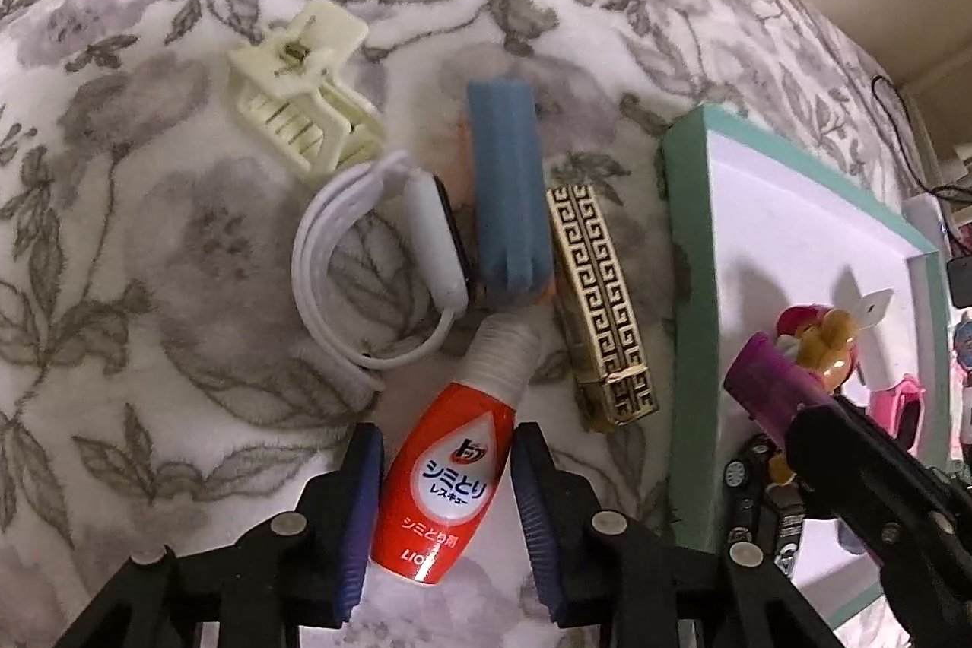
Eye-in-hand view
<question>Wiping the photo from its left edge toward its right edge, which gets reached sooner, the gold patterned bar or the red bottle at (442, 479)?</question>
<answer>the red bottle</answer>
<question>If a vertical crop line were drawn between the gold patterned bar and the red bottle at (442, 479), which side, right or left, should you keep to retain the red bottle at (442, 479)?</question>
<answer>left</answer>
